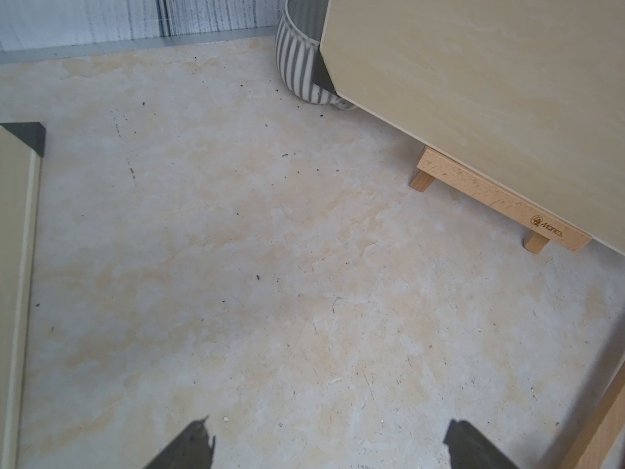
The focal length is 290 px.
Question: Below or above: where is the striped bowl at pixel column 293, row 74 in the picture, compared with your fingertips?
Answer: above

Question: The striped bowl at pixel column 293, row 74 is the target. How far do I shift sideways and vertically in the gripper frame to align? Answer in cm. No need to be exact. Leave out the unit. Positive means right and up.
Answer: (-3, 12)

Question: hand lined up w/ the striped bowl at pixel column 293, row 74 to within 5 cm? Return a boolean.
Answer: false

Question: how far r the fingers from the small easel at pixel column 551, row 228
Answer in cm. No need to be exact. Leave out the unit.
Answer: 31

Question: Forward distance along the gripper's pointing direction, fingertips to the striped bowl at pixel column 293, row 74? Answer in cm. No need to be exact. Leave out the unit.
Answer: 30

